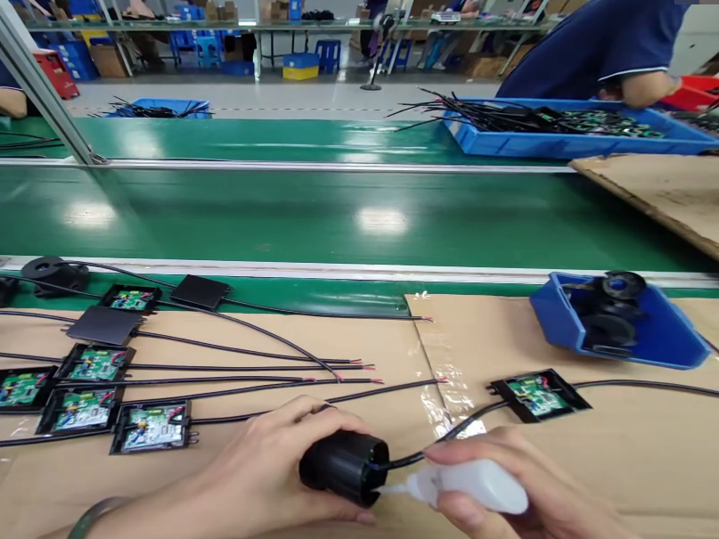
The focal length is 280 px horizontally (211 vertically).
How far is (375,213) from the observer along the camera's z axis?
0.60 metres

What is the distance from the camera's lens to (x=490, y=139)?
0.84 metres

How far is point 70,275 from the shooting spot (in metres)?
0.30

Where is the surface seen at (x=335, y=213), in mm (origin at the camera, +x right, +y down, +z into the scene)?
(-53, -146, 569)

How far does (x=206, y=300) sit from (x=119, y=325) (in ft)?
0.37

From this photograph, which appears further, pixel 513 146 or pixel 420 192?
pixel 513 146

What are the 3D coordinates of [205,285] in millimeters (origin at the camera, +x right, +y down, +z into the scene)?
(-215, 30, 355)

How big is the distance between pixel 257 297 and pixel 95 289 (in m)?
0.25

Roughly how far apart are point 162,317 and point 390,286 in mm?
334

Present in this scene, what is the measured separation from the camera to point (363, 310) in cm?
41.0

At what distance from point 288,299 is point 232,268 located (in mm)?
114

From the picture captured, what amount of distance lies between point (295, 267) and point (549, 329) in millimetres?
351

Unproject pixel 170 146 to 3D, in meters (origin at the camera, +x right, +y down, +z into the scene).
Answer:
(-2.407, -2.134, 3.171)

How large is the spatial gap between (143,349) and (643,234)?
3.036ft

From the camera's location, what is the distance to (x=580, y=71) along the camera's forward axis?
3.876 feet

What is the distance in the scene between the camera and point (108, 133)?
9.862 ft

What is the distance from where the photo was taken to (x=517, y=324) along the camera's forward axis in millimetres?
460

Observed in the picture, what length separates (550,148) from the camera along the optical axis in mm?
892

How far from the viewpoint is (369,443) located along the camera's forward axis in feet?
0.68

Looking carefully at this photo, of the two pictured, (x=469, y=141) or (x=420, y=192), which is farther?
(x=469, y=141)
